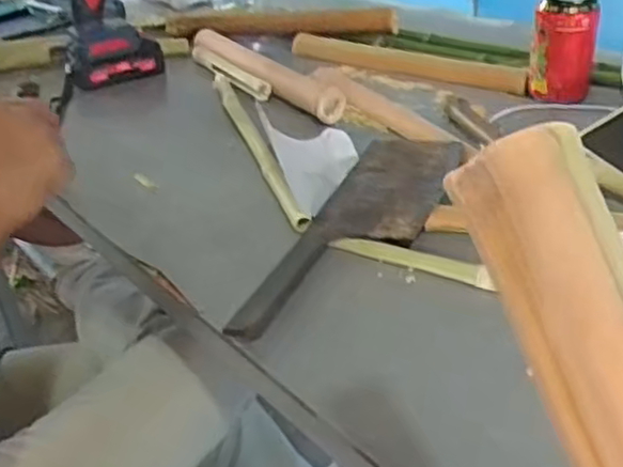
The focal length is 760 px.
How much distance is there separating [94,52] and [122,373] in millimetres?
396

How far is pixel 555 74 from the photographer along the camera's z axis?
2.521 ft

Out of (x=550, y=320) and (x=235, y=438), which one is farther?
(x=235, y=438)

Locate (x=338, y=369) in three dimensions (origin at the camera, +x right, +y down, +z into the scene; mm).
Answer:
(17, 86, 480)

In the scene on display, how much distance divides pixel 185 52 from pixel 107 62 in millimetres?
109

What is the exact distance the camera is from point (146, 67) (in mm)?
932

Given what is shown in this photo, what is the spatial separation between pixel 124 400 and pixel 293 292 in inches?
8.65

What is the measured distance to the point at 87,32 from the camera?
0.897 meters

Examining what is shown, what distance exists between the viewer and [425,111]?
795 mm

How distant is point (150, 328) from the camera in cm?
72.0

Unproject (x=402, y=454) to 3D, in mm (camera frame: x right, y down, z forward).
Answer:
(50, 122, 420)

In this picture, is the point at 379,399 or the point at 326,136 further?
the point at 326,136

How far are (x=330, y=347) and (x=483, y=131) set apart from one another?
1.082ft

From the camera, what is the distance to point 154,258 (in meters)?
0.590

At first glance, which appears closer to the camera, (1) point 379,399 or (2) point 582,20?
(1) point 379,399

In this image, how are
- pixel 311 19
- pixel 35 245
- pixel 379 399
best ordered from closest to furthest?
pixel 379 399 → pixel 311 19 → pixel 35 245

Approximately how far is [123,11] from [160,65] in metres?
0.193

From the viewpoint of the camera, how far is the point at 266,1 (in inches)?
44.90

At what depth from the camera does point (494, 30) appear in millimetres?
1015

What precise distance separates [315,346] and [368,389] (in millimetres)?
52

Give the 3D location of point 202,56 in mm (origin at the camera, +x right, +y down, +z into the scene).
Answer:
(-135, -219, 944)

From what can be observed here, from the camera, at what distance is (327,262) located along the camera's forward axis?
573 millimetres

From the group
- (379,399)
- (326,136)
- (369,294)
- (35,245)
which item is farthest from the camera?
(35,245)
